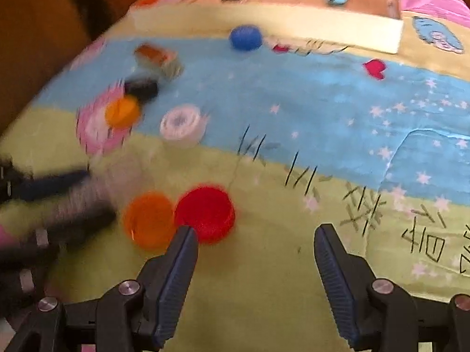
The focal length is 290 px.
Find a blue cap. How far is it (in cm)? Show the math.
Location: (246, 38)
Edges: (229, 37), (262, 37)
Apparent size = 262 - 229 = 33 px
Real size: about 3.0 cm
Distance = focal length * real size / apparent size = 290 * 3.0 / 33 = 26.4 cm
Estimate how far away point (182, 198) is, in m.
0.15
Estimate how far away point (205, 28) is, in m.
0.28
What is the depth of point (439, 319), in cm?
6.2
